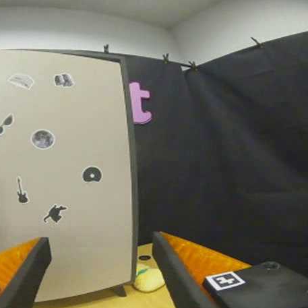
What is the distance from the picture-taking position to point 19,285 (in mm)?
69

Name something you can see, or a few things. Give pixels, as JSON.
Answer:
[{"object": "black cloth wall", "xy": [268, 148]}, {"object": "cabinet", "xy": [48, 176]}]

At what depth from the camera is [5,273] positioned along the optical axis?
0.075m

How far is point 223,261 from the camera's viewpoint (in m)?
0.103

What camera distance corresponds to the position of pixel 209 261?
10.4 centimetres

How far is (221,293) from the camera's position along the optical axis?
0.068m

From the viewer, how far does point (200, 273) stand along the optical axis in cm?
9.3
